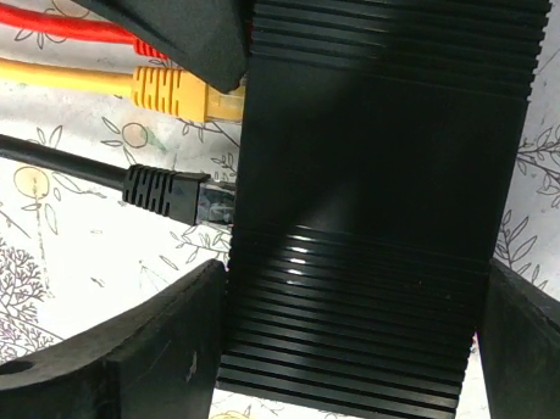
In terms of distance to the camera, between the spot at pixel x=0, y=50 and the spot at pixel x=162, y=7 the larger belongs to the spot at pixel x=0, y=50.
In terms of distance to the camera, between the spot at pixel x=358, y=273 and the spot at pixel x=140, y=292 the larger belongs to the spot at pixel x=140, y=292.
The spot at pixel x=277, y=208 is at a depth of 5.1 inches.
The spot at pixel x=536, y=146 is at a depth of 5.5 inches.
